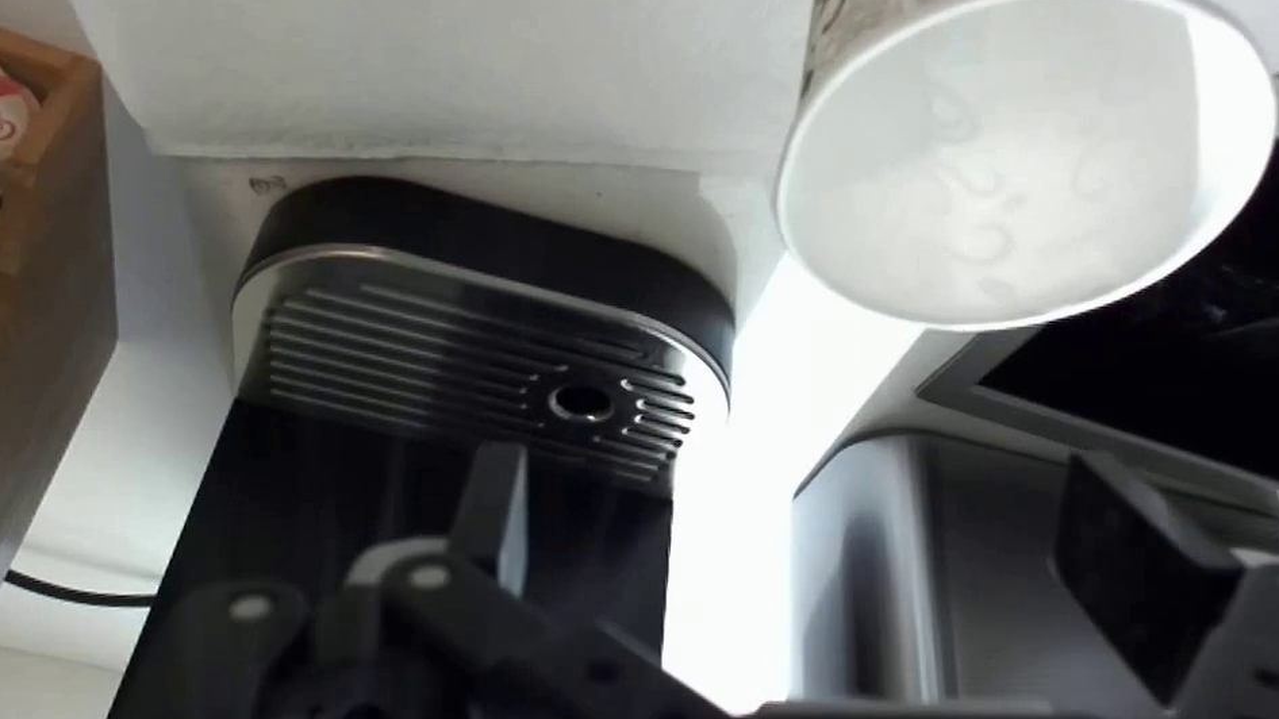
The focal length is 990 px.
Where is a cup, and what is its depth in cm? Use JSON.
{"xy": [1028, 157], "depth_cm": 22.2}
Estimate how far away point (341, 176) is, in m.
0.362
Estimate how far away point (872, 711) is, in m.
0.096
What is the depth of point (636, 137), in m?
0.332
